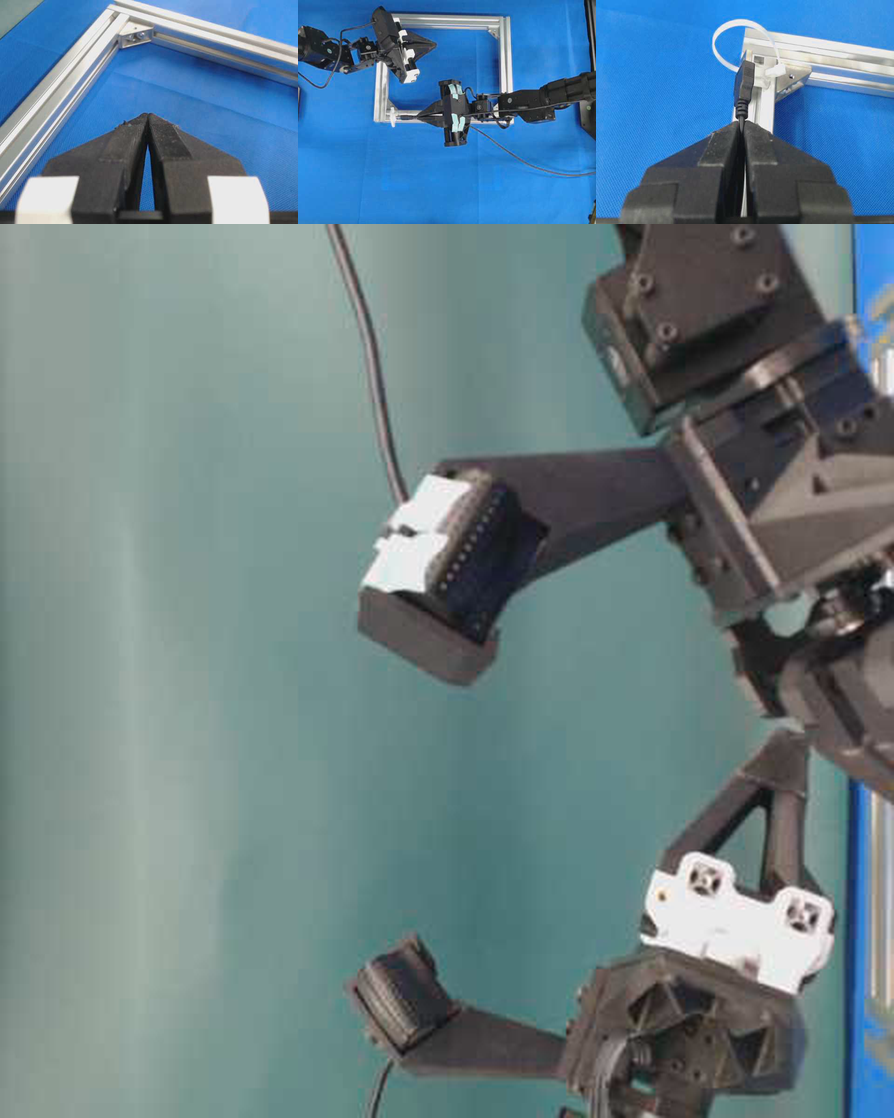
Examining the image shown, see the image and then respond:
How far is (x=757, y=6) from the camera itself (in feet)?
1.022

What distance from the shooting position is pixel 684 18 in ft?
0.958

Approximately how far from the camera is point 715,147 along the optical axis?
111 mm

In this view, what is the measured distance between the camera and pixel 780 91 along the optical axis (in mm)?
232

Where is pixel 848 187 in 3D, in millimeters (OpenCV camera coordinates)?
(78, 53, 224)

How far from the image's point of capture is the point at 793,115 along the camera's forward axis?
0.819 ft

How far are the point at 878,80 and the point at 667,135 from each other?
177mm

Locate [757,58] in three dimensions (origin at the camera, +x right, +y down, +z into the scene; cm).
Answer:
(1.2, -4.6, 23.9)

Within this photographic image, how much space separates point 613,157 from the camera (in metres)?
0.216

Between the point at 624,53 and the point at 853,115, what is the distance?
0.669 feet

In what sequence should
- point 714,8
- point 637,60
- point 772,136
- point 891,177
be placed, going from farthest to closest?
point 714,8, point 637,60, point 891,177, point 772,136

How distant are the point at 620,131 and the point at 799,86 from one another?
0.146m

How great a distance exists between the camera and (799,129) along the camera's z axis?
24.3cm

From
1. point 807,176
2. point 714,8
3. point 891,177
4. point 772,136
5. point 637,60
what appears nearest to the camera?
point 807,176

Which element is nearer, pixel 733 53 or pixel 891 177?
pixel 891 177

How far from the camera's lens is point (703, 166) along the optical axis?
3.68 inches

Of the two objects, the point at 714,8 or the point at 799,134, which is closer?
the point at 799,134

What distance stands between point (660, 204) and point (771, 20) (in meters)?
0.259

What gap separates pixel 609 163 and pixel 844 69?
192 millimetres

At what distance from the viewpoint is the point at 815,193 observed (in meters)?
0.079

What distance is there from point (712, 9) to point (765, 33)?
0.135m

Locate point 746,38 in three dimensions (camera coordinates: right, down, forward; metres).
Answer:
(0.003, -0.064, 0.251)
